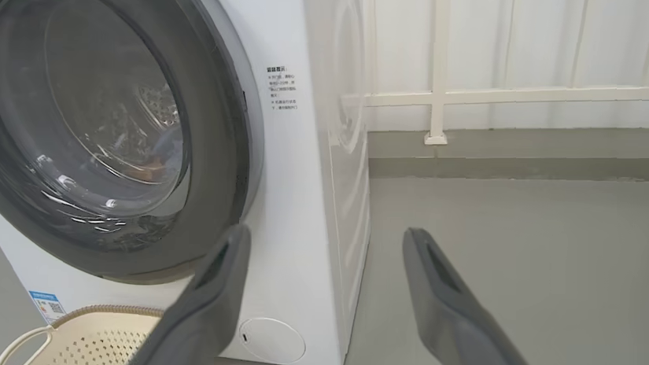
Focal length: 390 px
Depth comparison of point column 89, row 52 and point column 579, row 135: the farther is point column 579, row 135.
Checking point column 584, row 245 against point column 488, row 4, the farther from the camera turns out to be point column 488, row 4.
From the lens, point column 170, row 267 is about 488 mm away.
In this photo, of point column 568, row 265 and point column 648, row 108, the more distant one is point column 648, row 108.
The distance from point column 170, row 267 to point column 568, row 265 is 732 mm.
